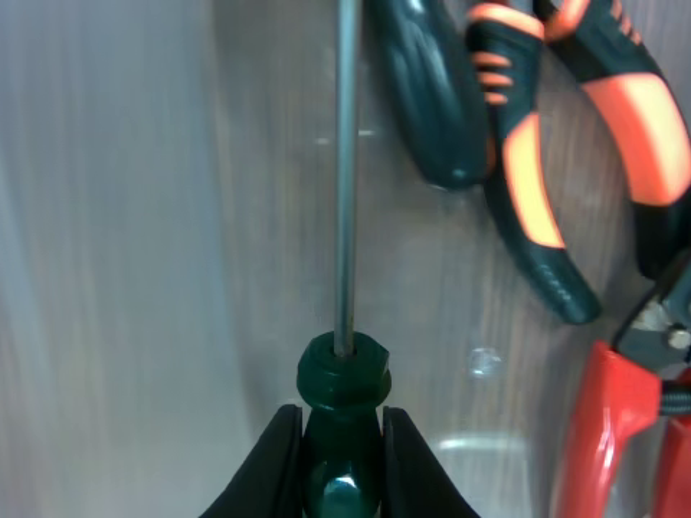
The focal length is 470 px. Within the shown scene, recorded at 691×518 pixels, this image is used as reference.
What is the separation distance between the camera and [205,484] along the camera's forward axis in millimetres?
169

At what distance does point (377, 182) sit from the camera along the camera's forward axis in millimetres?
144

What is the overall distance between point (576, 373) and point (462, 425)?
4.3 cm

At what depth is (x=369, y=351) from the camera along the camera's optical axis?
0.085 metres

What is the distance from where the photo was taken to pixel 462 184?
121 millimetres

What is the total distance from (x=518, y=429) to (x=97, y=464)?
0.152m

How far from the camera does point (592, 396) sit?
132 millimetres

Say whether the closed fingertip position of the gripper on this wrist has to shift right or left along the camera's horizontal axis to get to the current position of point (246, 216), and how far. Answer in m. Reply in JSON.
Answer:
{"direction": "left", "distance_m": 0.030}

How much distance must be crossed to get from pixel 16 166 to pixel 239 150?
0.224 feet

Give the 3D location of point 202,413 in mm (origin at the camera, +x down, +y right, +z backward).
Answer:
(54, -50, -162)

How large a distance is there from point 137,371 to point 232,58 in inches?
4.19

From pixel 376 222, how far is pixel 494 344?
0.192 feet

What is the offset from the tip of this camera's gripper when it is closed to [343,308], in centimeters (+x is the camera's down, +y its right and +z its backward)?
(-2.6, 0.1, 1.1)

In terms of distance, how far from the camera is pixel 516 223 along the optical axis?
0.130m

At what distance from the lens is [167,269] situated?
0.149 metres

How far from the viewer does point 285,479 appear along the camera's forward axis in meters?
0.066

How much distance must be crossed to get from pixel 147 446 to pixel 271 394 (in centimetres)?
4.9

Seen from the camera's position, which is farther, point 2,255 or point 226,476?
point 226,476

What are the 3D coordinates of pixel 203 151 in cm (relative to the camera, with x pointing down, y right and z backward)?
(-3.2, -4.3, -14.1)

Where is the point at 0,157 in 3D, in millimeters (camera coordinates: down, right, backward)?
(-31, -105, -139)

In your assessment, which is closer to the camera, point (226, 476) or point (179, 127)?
point (179, 127)

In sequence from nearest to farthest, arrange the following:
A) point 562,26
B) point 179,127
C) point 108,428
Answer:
1. point 562,26
2. point 179,127
3. point 108,428

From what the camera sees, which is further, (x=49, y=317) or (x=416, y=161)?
(x=49, y=317)

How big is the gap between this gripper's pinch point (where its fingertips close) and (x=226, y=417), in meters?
0.082

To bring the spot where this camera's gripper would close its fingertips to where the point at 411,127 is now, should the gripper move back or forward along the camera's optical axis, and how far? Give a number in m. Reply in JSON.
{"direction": "forward", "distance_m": 0.022}

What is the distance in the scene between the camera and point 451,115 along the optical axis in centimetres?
11.3

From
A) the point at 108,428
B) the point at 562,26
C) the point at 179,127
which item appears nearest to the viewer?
the point at 562,26
